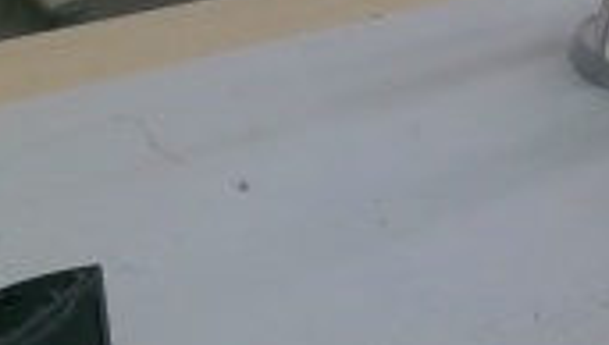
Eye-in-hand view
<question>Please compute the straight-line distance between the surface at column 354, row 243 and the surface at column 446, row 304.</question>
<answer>around 1.7 inches</answer>
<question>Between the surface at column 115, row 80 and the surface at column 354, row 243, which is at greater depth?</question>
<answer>the surface at column 115, row 80</answer>
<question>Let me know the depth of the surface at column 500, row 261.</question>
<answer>around 11.4 inches</answer>
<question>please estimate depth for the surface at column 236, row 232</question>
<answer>around 11.8 inches</answer>
